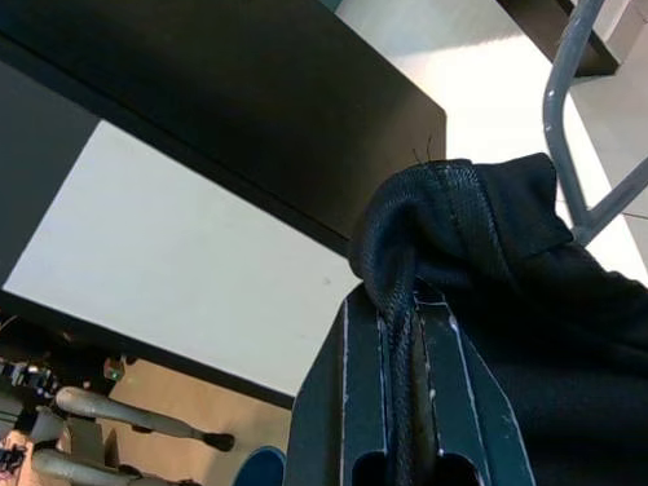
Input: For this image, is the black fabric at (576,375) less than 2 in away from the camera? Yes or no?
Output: No
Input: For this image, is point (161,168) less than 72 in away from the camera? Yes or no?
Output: Yes
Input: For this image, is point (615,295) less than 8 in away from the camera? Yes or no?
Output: Yes
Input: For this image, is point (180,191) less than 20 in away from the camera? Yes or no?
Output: No
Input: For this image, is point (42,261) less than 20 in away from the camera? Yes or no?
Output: No
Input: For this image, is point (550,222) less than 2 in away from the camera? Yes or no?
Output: No
